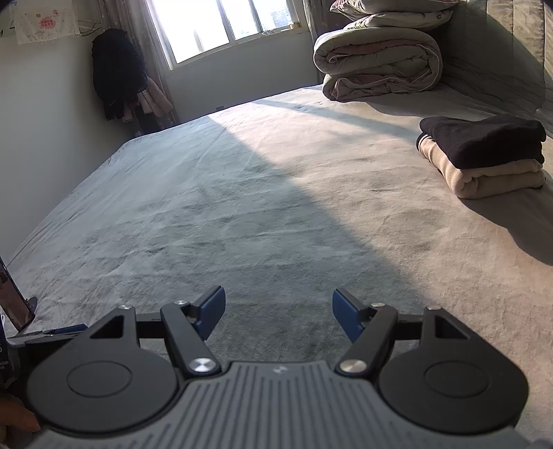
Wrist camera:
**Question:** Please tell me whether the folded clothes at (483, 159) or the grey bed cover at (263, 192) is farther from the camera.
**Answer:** The grey bed cover

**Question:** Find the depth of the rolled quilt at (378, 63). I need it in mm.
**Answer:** Approximately 751 mm

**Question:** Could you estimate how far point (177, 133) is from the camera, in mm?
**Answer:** Approximately 1240 mm

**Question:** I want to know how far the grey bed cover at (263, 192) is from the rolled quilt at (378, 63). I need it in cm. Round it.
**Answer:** Approximately 75 cm

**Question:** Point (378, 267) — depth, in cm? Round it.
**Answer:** Approximately 25 cm

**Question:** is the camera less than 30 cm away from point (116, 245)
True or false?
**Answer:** False

